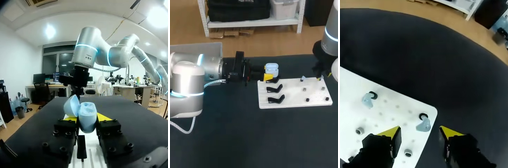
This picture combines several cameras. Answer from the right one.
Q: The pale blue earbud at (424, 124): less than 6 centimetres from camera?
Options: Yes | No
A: No
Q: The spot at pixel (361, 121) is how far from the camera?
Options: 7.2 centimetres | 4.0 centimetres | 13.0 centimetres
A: 13.0 centimetres
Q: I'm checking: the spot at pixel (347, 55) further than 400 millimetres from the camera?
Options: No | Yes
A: No
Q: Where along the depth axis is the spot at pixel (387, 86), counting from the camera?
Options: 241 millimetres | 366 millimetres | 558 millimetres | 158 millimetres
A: 158 millimetres
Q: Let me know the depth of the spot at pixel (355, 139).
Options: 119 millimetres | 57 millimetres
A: 119 millimetres
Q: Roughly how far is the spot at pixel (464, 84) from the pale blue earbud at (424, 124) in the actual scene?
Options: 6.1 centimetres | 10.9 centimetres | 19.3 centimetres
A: 10.9 centimetres
